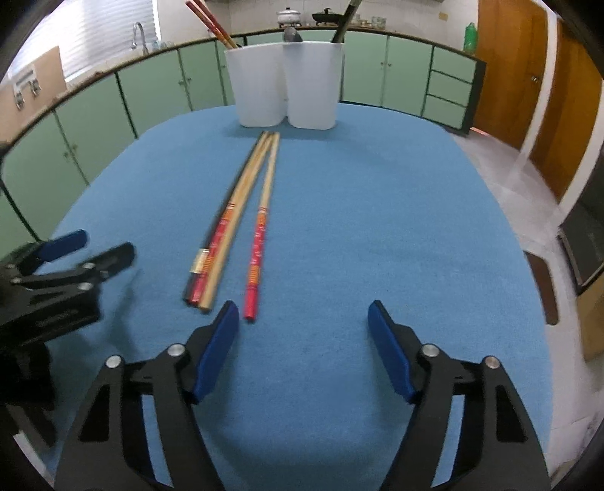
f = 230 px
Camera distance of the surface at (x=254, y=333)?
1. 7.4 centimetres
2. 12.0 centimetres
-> 2. 12.0 centimetres
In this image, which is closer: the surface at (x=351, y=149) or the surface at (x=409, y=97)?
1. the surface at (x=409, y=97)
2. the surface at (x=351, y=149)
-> 2. the surface at (x=351, y=149)
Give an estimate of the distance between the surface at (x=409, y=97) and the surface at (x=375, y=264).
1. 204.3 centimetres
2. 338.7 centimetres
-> 1. 204.3 centimetres
